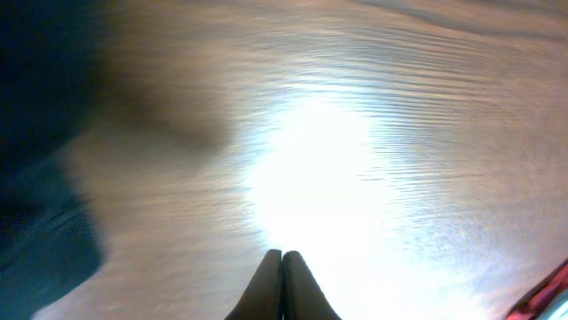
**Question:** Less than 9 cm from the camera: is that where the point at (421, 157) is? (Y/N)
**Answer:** N

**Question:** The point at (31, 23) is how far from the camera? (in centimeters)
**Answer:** around 7.2 cm

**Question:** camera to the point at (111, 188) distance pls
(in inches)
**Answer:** around 4.0 in

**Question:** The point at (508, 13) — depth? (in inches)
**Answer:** around 4.6 in

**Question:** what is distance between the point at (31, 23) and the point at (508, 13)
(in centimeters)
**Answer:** around 16.4 cm

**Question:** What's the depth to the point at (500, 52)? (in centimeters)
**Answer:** around 12.6 cm

